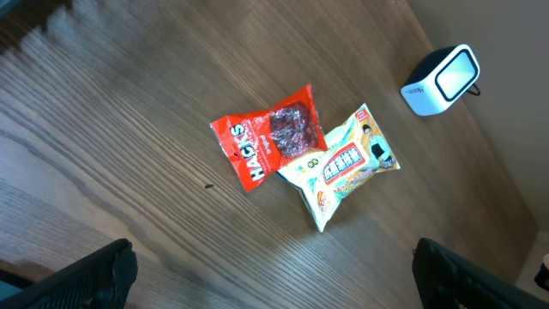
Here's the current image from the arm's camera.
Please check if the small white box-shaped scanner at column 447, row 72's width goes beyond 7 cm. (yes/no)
Yes.
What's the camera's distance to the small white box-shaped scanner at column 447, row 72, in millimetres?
It's roughly 519 mm from the lens.
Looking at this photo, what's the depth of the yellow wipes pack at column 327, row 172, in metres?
Looks like 0.469 m.
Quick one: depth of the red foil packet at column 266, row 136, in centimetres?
The depth is 40.9 cm.
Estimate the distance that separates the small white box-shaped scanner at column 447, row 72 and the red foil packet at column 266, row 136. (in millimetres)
They're about 377 mm apart.
